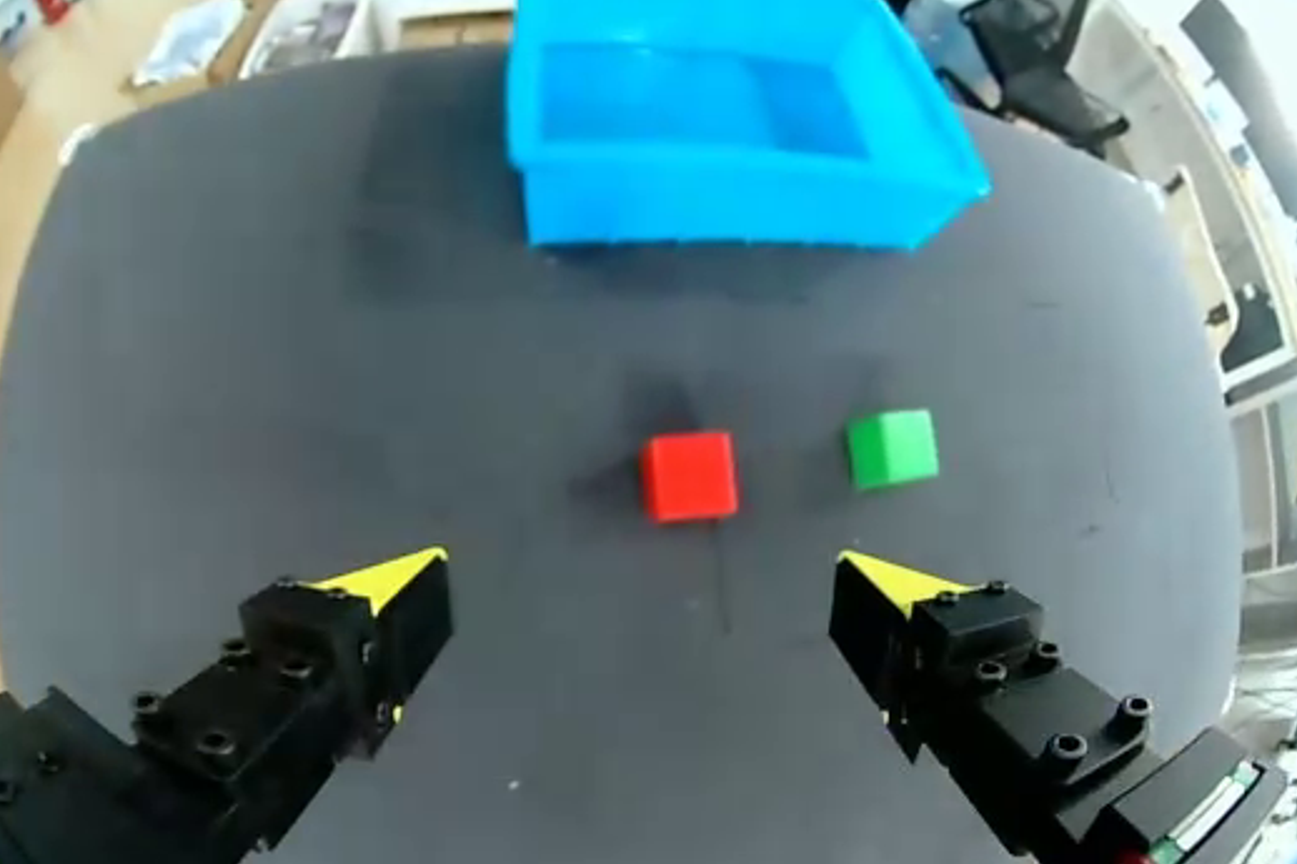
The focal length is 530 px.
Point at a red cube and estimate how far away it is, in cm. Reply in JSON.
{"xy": [687, 467], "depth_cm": 19.2}
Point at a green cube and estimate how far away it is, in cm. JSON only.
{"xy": [895, 442], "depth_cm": 20.9}
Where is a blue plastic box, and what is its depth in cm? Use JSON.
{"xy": [694, 96], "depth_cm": 28.7}
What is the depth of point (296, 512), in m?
0.18
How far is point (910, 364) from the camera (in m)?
0.26
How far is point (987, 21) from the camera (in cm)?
104.4
